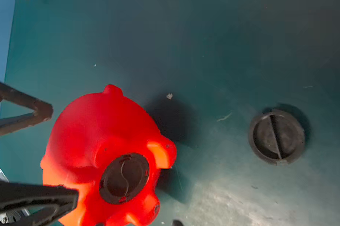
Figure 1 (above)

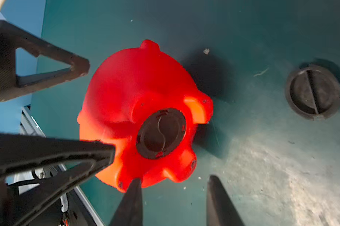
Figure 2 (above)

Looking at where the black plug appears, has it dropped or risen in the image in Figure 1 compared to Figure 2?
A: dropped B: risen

A: dropped

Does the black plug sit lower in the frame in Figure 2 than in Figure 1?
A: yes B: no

B: no

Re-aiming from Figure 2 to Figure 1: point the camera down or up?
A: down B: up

B: up

